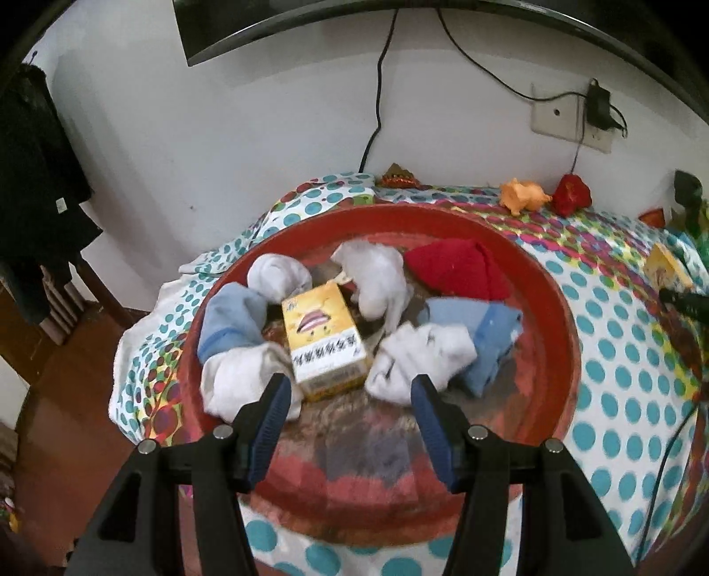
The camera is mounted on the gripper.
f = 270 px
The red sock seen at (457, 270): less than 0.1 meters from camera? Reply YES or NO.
NO
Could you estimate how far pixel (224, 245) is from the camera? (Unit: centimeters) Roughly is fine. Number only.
60
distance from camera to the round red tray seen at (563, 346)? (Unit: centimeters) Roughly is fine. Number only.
16
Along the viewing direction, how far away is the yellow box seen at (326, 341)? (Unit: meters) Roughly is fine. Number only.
0.19
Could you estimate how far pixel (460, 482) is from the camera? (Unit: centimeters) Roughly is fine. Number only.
6
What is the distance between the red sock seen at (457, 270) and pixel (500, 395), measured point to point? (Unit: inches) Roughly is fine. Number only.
4
